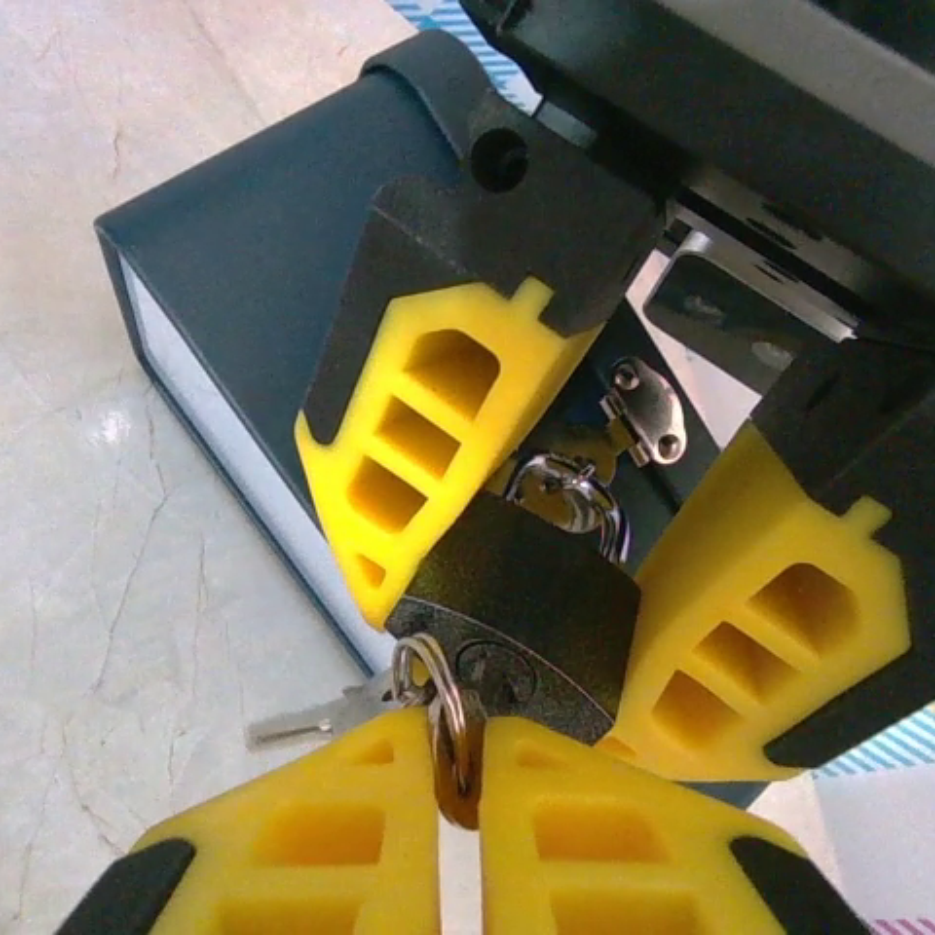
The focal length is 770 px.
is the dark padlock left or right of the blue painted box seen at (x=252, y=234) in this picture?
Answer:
right
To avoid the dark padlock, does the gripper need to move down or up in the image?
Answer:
down
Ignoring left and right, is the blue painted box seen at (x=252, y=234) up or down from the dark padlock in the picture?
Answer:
up
